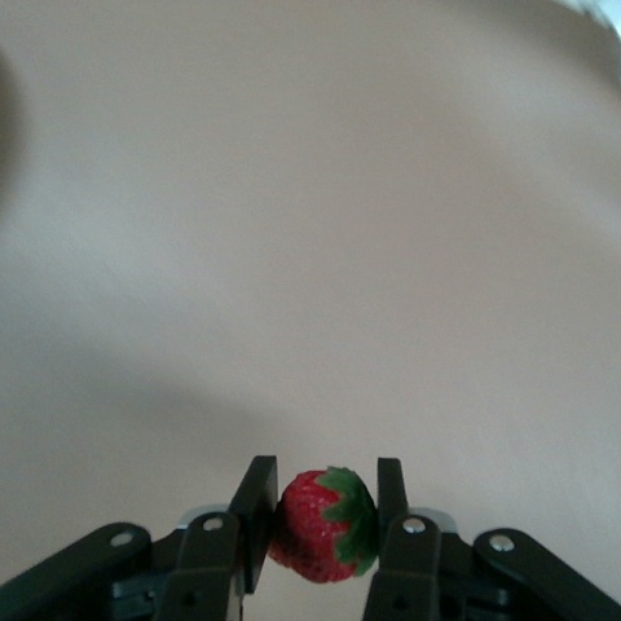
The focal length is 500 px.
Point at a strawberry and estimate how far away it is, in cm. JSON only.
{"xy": [325, 527], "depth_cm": 13.0}
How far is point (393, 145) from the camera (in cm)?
30.0
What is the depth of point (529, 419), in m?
0.28
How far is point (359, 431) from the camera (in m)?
0.27
